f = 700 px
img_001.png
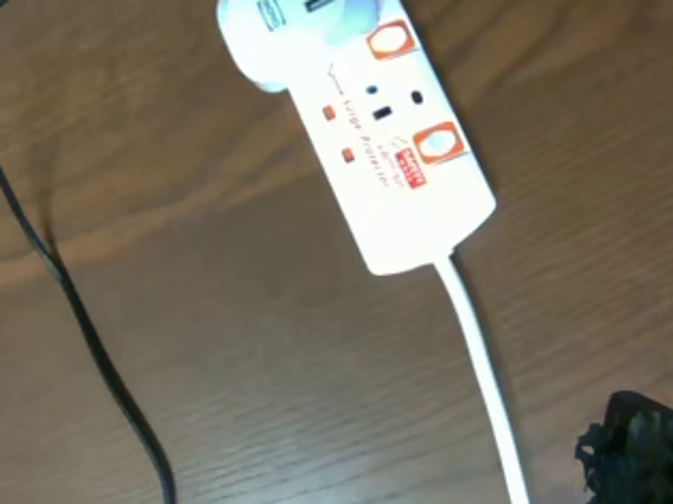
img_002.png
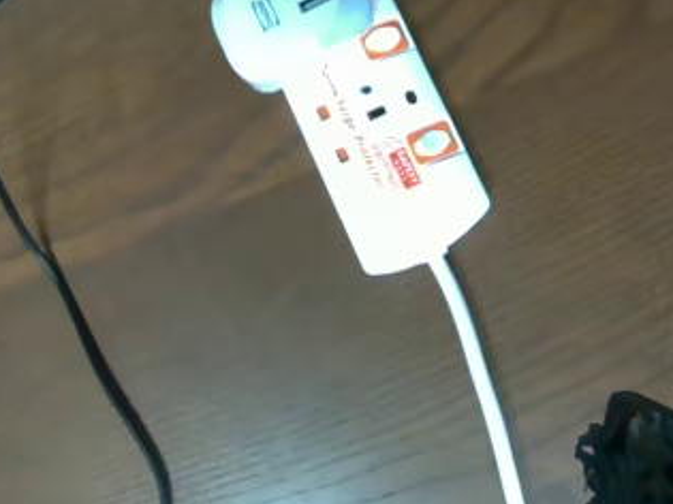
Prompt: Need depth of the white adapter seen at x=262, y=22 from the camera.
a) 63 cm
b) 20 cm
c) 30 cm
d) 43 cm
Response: c) 30 cm

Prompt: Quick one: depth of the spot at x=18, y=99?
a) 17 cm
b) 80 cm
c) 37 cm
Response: c) 37 cm

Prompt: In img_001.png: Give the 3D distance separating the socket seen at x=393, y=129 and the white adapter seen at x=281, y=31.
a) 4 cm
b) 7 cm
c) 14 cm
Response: b) 7 cm

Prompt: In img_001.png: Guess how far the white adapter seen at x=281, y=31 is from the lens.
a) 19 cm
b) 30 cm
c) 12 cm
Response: b) 30 cm

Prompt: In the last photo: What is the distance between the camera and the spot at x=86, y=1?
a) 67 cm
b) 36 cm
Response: b) 36 cm

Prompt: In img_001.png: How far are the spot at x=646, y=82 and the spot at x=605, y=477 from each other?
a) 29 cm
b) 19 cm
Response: a) 29 cm

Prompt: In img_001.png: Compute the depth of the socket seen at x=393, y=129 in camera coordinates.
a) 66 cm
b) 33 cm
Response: b) 33 cm

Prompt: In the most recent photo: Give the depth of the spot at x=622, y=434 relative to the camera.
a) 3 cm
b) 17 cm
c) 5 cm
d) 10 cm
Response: d) 10 cm

